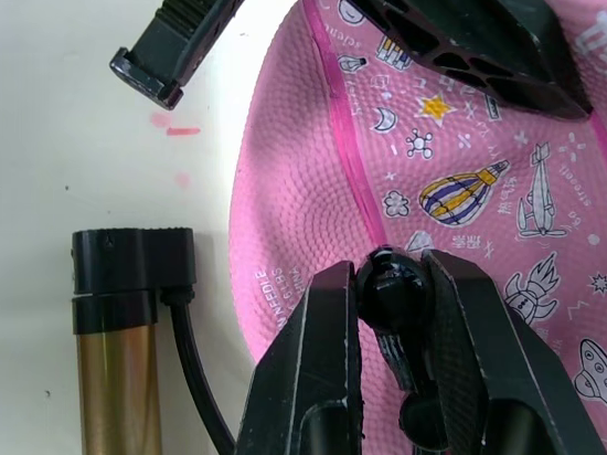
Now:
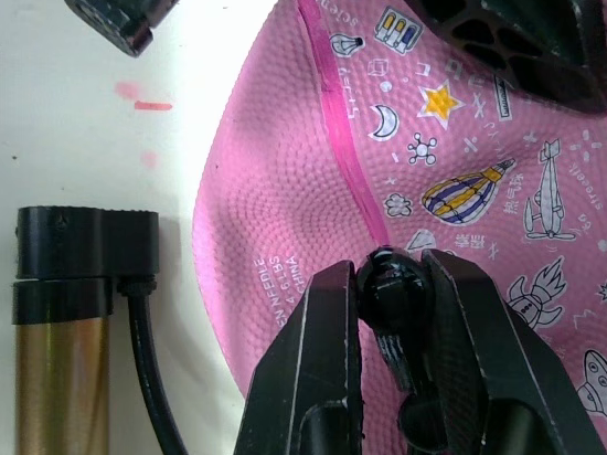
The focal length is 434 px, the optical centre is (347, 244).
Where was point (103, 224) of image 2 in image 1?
[144, 242]
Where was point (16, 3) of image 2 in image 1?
[62, 52]
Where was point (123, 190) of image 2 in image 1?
[161, 210]
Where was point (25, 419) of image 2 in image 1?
[89, 417]
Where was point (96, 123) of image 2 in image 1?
[134, 151]
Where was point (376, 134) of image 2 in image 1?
moved
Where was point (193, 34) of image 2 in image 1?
[215, 62]
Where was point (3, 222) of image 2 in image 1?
[61, 245]
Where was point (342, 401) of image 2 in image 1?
on the gripper
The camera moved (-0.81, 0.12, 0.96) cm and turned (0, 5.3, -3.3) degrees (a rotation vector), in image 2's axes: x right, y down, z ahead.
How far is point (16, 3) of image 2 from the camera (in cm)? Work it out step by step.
Match in image 1: (62, 52)
Lens distortion: too large to triangulate
Depth by eye ≈ 15.3 cm
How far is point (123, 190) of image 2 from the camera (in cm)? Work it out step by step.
Match in image 1: (161, 210)
Lens distortion: small
Corrected for the turn = (161, 210) rotated by (0, -5.3, 3.3) degrees = (114, 196)
Shift in x = 114 − 123 = -9 px, too small to triangulate
Depth by eye ≈ 16.3 cm
